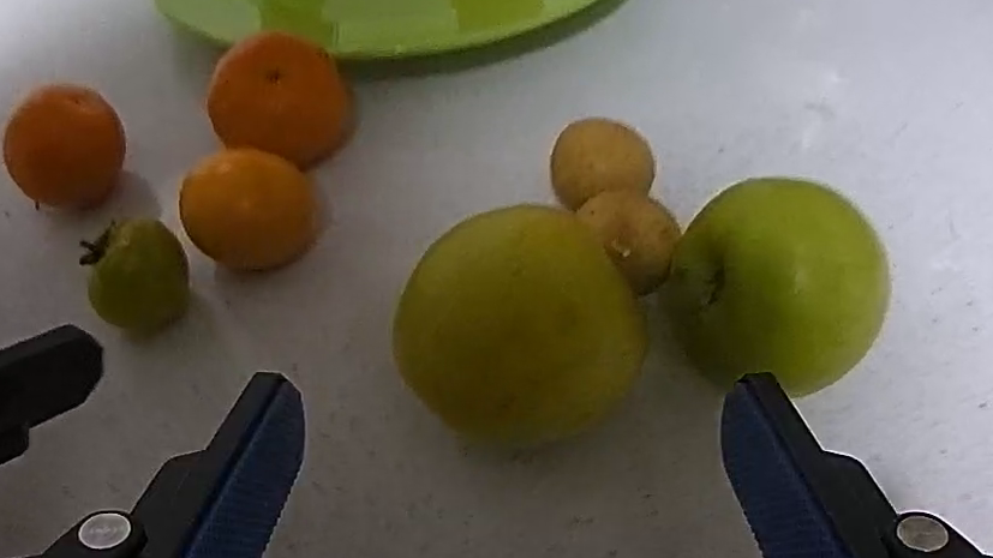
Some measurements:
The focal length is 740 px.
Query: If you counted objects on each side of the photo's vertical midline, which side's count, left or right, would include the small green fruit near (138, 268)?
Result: left
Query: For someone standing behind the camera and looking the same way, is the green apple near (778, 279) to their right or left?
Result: right
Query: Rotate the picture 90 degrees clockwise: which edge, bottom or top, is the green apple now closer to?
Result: bottom
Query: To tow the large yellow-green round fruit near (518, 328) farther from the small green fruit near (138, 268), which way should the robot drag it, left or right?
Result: right
